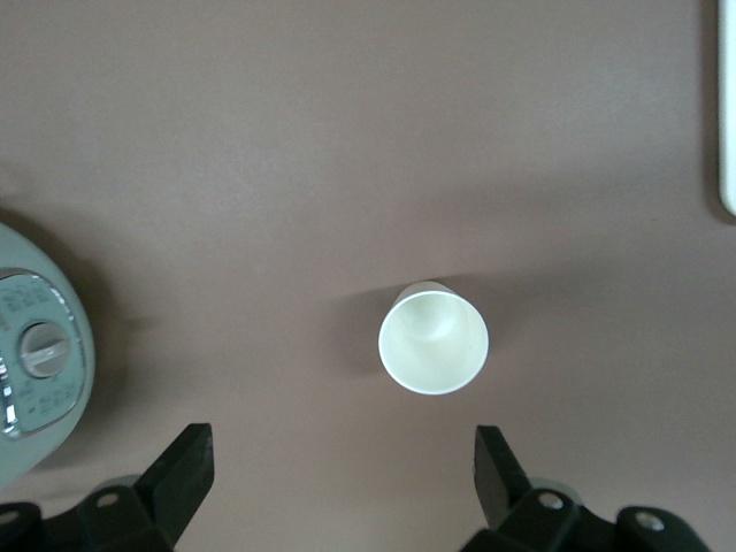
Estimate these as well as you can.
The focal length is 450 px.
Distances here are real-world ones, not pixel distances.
The estimated distance from the spot at (427,115) to the spot at (282,464) is 34.6 centimeters.
As far as I can tell, the spot at (246,514) is 44.4 centimeters from the camera.
The z-distance from the camera to the spot at (282,464) is 43.1 centimeters.
Between the spot at (284,504) and the spot at (307,186), the object deeper in the scene is the spot at (284,504).
